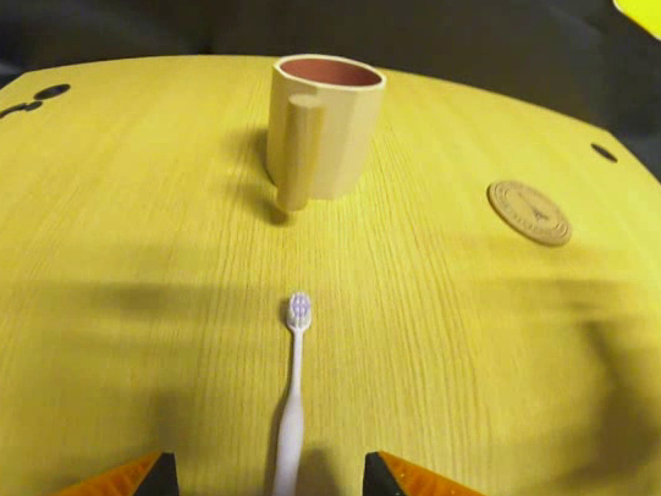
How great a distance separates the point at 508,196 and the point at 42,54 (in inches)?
27.40

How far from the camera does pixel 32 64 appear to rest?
1.446 ft

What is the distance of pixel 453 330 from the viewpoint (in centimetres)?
22.7

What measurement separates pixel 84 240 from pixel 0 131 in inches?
10.83

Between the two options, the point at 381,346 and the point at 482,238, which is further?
the point at 482,238

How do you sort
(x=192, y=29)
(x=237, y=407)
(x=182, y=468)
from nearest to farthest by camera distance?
(x=182, y=468) < (x=237, y=407) < (x=192, y=29)

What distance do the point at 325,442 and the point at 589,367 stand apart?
0.655 feet

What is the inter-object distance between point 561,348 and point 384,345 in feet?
0.443

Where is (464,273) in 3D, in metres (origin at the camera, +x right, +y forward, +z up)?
(0.096, 0.267, -0.018)

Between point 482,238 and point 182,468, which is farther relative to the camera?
point 482,238

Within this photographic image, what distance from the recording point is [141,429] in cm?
14.8

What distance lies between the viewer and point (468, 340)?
224mm

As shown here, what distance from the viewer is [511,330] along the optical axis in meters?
0.235

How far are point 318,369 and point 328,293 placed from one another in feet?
0.182

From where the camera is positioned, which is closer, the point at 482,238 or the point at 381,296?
the point at 381,296

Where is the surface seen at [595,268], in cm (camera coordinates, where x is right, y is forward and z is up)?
(25.5, 31.1, -1.3)

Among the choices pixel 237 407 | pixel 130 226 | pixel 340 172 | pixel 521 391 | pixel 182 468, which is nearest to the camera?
pixel 182 468

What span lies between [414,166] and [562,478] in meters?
0.311

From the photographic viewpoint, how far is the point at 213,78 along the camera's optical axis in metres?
0.448

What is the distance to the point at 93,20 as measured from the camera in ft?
1.326

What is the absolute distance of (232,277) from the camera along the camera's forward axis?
0.226 metres

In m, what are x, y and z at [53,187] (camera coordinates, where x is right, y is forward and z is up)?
(-0.221, 0.257, 0.063)

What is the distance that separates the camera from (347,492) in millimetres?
147
